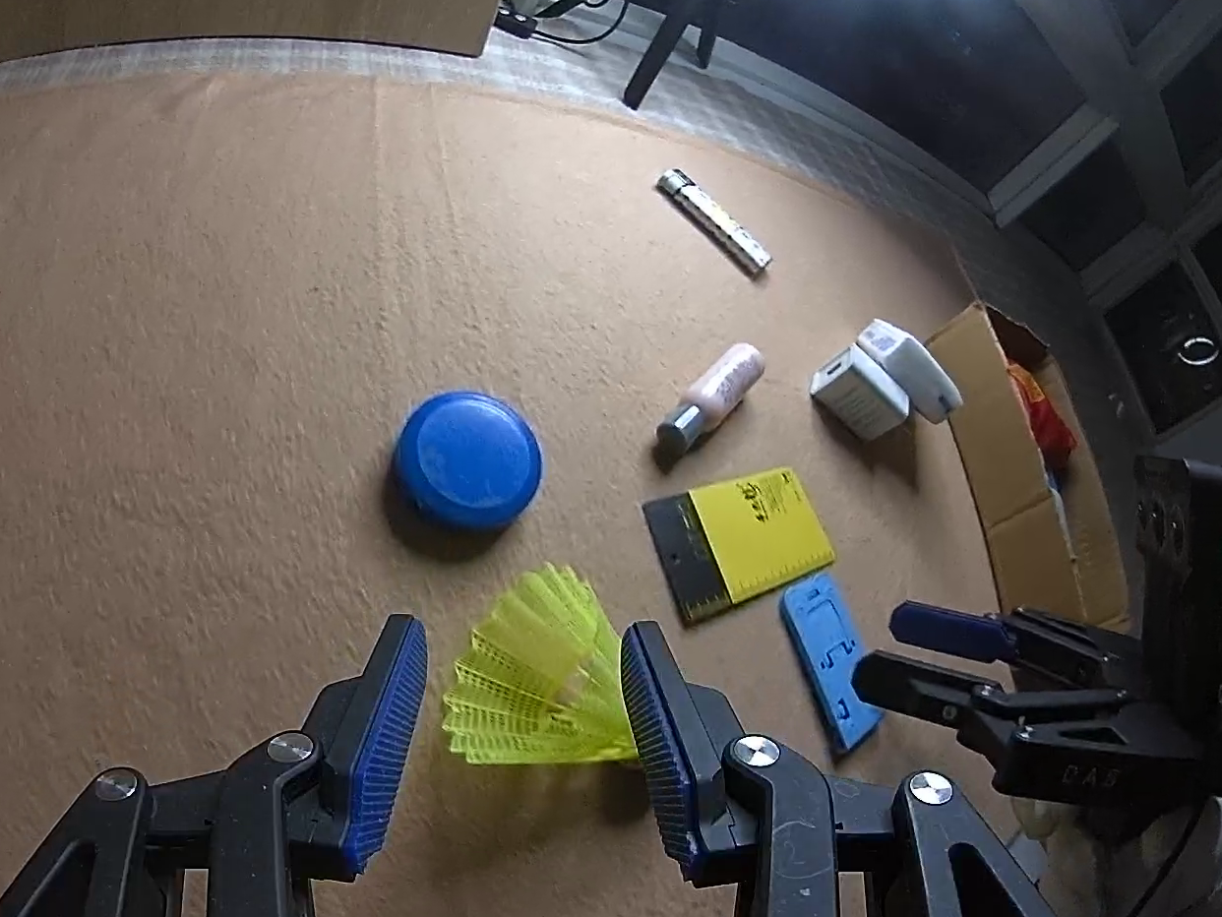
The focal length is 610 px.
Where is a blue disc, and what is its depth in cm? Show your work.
Location: (468, 461)
Endpoints: (400, 437), (539, 483)
Span in pixels = √((539 − 400)² + (483 − 437)²) = 146 px
Physical span ≈ 4.9 cm
Distance from the camera = focal length × physical span / span in pixels = 610 × 4.9 / 146 = 20.5 cm
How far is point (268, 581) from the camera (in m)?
0.174
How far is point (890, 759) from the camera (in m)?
0.229
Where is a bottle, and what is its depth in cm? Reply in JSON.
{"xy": [714, 395], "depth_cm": 24.5}
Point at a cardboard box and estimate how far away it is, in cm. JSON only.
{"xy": [976, 341], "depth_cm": 32.9}
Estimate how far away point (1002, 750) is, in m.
0.116
